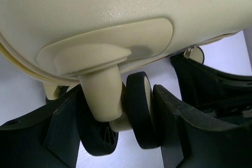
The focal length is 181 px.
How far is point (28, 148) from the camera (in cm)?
6.0
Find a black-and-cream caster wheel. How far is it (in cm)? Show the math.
Location: (141, 114)
Endpoints: (134, 73), (145, 149)
Apparent size = √((145 − 134)² + (149 − 73)²) = 77 px
Actual size ≈ 5.0 cm
Distance from the camera = focal length × actual size / apparent size = 181 × 5.0 / 77 = 11.8 cm
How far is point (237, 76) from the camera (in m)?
0.213
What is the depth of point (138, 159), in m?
0.335
